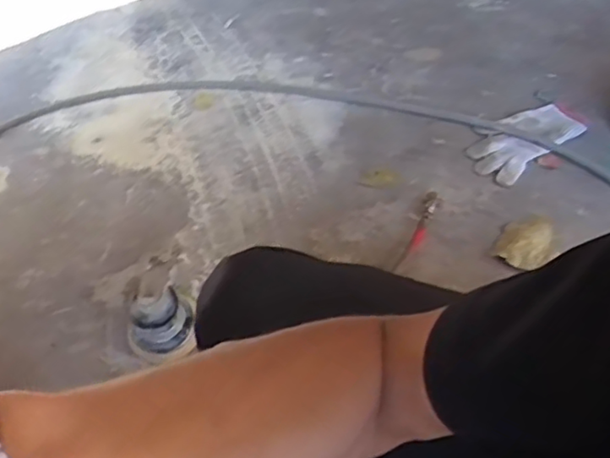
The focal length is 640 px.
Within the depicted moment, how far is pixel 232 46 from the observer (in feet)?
4.56

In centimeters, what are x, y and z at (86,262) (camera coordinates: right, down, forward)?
(-36.4, 5.6, 106.6)

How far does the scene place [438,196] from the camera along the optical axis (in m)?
1.06

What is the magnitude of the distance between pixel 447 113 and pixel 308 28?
402 millimetres

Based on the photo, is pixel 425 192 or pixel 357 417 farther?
pixel 425 192

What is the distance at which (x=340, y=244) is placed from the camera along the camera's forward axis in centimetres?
106.1

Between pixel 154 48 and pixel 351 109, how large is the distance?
19.97 inches

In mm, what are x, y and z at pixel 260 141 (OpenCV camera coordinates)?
(-84, -165, 1205)

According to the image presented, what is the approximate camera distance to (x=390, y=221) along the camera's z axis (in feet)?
3.50

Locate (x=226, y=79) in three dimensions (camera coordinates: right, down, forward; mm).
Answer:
(-167, -317, 1350)

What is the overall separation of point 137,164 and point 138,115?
108mm

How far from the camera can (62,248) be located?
1.09 metres

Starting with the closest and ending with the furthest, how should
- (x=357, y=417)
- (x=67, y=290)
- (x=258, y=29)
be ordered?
1. (x=357, y=417)
2. (x=67, y=290)
3. (x=258, y=29)

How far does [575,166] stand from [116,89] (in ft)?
2.96

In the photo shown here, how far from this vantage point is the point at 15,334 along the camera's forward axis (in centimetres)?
103.0

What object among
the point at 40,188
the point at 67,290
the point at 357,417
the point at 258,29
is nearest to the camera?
the point at 357,417

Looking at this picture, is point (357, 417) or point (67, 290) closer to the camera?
point (357, 417)

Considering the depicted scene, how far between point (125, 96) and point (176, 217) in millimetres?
342

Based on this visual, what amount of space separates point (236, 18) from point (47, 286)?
2.427 ft

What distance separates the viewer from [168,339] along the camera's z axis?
3.043 ft

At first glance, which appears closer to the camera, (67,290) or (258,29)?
(67,290)

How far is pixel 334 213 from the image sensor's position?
3.577ft

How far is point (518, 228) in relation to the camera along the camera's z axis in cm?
100.6
